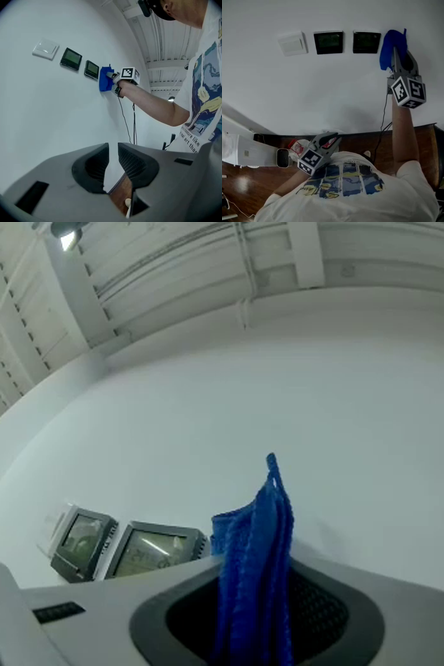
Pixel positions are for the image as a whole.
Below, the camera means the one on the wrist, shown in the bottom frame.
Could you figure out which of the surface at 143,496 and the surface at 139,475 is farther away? the surface at 139,475
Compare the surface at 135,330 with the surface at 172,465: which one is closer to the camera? the surface at 172,465
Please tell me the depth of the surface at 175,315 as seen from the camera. approx. 4.6 ft
